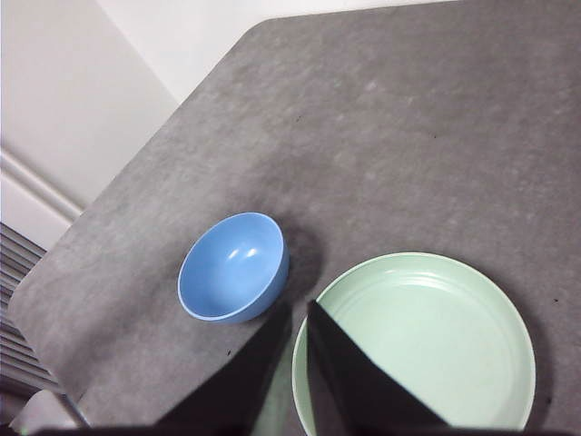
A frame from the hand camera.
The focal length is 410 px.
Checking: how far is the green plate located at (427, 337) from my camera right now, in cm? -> 36.4 centimeters
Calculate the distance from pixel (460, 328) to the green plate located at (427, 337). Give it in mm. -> 30 millimeters
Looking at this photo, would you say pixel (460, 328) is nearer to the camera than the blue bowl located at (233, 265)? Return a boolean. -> True
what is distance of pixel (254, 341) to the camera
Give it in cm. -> 9.6 centimeters
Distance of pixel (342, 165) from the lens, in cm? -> 54.7 centimeters
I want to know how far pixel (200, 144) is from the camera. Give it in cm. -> 73.8 centimeters
